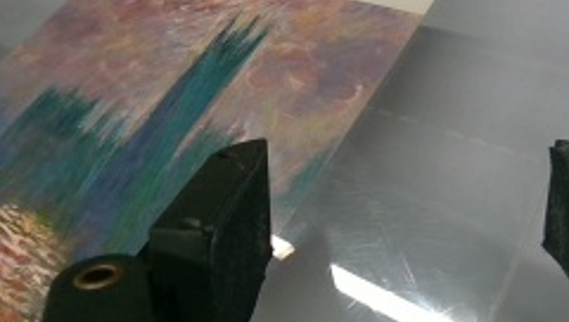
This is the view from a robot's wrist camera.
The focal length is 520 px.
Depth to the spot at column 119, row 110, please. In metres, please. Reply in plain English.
The camera is separated from the spot at column 119, row 110 by 0.154 m.
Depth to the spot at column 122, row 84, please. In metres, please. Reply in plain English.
The camera is separated from the spot at column 122, row 84 by 0.161 m.
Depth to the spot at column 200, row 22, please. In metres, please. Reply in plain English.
The camera is separated from the spot at column 200, row 22 by 0.166 m.
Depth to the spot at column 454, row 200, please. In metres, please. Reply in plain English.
The camera is separated from the spot at column 454, row 200 by 0.142 m.
